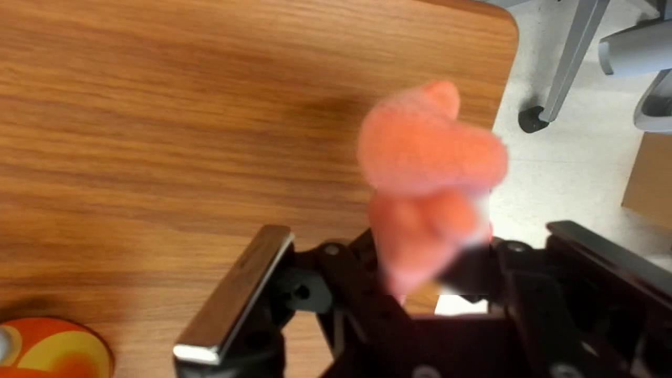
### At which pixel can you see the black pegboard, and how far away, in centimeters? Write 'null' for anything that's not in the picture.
null

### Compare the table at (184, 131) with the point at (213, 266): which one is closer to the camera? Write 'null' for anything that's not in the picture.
The table at (184, 131).

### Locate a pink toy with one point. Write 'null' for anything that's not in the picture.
(430, 152)

